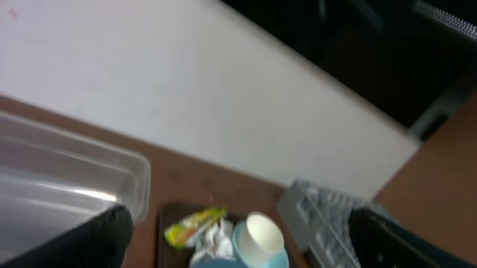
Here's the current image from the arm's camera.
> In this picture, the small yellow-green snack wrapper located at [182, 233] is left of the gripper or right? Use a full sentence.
With the gripper as reference, the small yellow-green snack wrapper located at [182, 233] sits to the left.
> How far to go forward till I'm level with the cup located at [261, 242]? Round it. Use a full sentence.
Only counting the approach direction, the cup located at [261, 242] is forward of the fingertip plane by 22 cm.
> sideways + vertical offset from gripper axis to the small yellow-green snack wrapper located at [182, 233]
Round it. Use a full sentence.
Aligning the claw with the small yellow-green snack wrapper located at [182, 233] in the gripper's own frame takes 10 cm to the left and 26 cm down.
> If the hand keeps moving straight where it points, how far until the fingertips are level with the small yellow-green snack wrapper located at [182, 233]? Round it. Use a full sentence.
For the fingertips to be even with the small yellow-green snack wrapper located at [182, 233], the arm must advance 22 cm.
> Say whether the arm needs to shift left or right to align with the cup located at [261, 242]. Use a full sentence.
In this image, the cup located at [261, 242] sits on the gripper's right.
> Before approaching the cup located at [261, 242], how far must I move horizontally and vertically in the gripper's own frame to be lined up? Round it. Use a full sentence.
In the gripper's frame, pointing the fingers straight at the cup located at [261, 242] calls for a shift of 4 cm to the right and 28 cm down.
